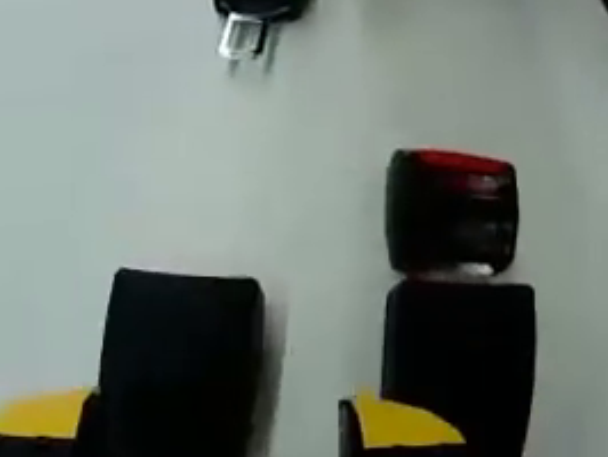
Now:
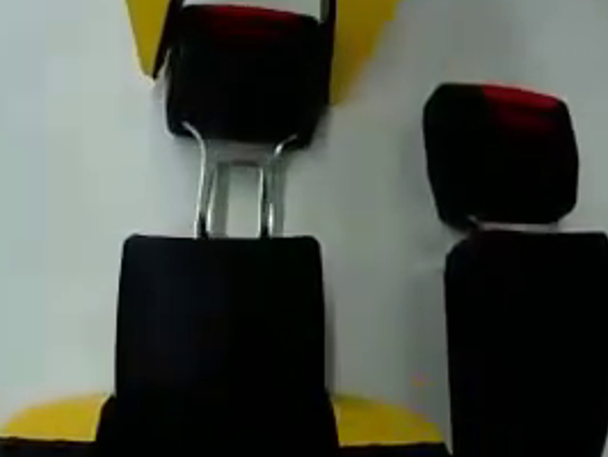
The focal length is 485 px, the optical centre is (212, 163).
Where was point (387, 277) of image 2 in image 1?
[334, 304]
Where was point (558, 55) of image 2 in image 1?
[544, 109]
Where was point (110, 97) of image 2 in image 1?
[129, 140]
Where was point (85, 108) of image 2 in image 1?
[109, 148]
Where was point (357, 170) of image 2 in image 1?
[322, 212]
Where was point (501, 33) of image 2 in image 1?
[487, 88]
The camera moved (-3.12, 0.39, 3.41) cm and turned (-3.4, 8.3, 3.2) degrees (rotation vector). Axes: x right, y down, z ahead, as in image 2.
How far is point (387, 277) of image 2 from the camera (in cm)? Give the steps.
Match in image 1: (334, 304)
Lens distortion: too large to triangulate
Depth by eye ≈ 13.6 cm
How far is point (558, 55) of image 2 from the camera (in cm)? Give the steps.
Match in image 1: (544, 109)
Lens distortion: too large to triangulate
Depth by eye ≈ 17.9 cm
